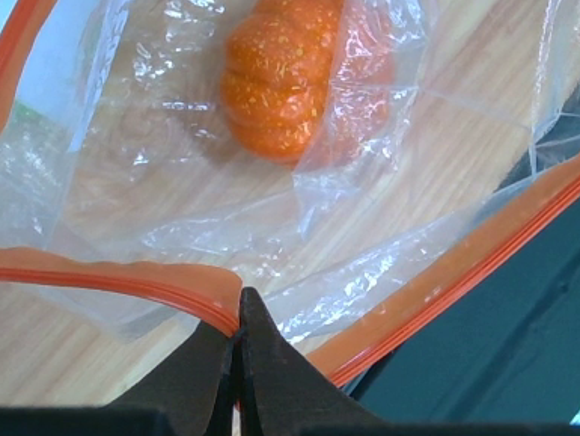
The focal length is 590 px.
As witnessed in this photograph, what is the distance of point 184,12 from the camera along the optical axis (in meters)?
0.281

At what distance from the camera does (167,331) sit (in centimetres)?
29.0

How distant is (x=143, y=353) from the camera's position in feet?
0.942

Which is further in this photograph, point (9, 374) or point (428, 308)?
point (9, 374)

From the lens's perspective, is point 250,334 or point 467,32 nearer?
point 250,334

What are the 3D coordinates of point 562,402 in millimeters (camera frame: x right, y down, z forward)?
(158, 107, 353)

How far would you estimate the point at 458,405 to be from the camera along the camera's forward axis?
33.5 centimetres

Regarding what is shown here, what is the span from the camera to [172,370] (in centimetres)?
9.1

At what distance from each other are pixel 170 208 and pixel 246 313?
0.569ft

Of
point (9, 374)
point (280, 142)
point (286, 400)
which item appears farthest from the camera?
point (9, 374)

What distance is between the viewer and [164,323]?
0.952ft

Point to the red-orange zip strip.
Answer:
(53, 267)

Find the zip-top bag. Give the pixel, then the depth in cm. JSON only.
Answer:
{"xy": [143, 172], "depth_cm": 28.1}

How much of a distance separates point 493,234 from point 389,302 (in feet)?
0.114

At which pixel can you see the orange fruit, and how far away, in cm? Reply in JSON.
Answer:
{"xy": [285, 74], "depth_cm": 23.0}

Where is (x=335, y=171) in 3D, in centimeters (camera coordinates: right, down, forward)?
(2.3, -2.4, 30.3)

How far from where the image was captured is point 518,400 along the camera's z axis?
345 millimetres

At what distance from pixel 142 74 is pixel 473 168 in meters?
0.184

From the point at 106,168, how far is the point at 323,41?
0.389 ft

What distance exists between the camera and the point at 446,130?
1.067ft
